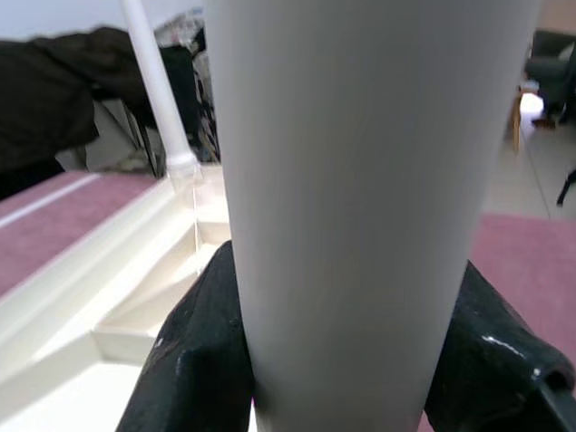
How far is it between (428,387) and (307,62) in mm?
57

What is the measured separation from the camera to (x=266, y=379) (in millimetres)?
63

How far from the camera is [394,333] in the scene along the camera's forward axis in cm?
5.5

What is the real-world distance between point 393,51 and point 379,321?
1.46 inches

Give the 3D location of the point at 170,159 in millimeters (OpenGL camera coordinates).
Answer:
(-184, 88, -574)

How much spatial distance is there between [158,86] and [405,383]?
1.889ft

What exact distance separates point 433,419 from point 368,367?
19 mm

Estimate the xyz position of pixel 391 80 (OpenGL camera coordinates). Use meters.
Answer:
(0.013, 0.017, -0.046)

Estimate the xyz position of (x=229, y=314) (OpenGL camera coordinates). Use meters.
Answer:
(-0.010, -0.016, -0.061)

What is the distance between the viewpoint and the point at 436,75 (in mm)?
46

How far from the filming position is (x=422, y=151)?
5.1 cm

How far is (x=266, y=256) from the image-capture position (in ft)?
0.176

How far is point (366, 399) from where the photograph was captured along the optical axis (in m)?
0.061

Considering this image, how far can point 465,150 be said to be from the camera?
52 millimetres

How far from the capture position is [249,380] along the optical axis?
6.4 cm

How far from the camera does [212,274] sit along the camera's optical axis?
6.9cm

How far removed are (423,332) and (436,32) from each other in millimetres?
42
